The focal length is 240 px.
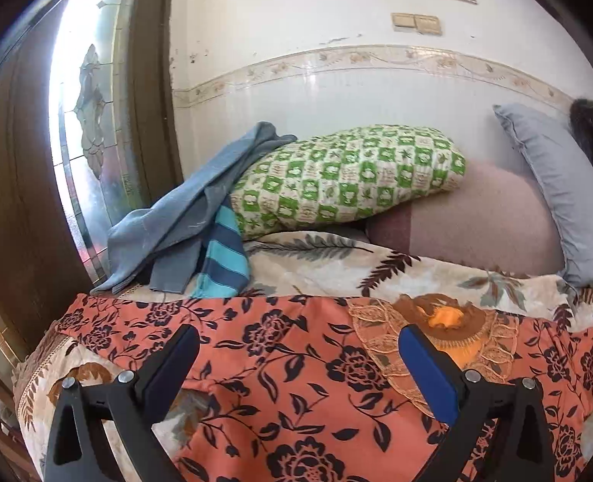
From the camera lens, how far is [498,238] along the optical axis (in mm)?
387

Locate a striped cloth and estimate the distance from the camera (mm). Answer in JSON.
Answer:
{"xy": [223, 259], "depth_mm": 421}

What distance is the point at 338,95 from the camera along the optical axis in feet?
2.30

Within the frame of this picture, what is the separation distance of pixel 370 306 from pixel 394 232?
0.25 m

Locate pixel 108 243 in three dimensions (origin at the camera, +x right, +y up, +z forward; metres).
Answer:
(-0.425, 0.005, 0.411)

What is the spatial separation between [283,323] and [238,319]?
0.07 metres

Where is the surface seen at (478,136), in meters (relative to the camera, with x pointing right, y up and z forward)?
(0.605, 0.365, 0.559)

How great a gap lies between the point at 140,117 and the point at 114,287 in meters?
0.75

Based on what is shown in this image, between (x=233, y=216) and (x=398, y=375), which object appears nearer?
(x=398, y=375)

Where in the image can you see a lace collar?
(444, 340)

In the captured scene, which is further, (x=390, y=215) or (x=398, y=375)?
(x=390, y=215)

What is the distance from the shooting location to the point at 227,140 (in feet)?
3.08

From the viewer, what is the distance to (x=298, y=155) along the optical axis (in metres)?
0.50

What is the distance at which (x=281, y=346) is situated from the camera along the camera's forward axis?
25.0 cm

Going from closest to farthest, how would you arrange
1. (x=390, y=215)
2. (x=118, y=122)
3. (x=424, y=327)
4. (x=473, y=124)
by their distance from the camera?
(x=424, y=327)
(x=390, y=215)
(x=473, y=124)
(x=118, y=122)

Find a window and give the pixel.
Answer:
(91, 148)

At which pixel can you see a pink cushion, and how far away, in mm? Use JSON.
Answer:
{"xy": [475, 221], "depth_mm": 412}

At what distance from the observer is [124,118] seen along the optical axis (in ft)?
2.16

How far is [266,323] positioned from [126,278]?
1.102 ft

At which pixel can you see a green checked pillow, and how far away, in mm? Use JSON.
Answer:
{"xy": [344, 175], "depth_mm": 441}

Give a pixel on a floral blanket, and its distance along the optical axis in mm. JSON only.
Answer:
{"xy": [337, 259], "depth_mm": 434}

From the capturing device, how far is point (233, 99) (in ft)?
2.76

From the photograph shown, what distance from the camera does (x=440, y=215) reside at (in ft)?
1.46
